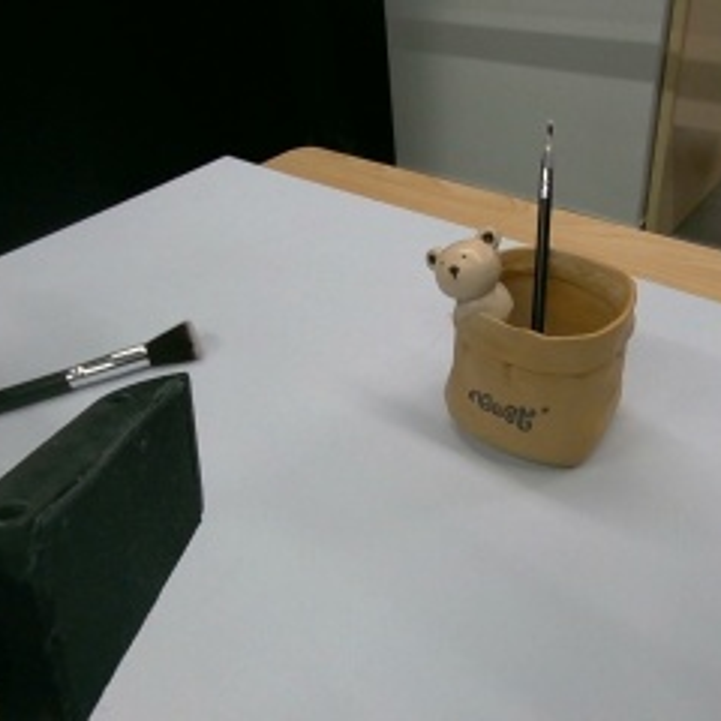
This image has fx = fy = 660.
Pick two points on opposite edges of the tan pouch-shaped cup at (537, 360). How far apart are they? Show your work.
True size ≈ 9.7 cm
Endpoints: (519, 455), (558, 252)
Size in pixels = √((558 − 519)² + (455 − 252)²) = 207 px
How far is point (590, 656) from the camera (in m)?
0.234
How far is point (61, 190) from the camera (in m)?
1.274
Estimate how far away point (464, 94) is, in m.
1.622
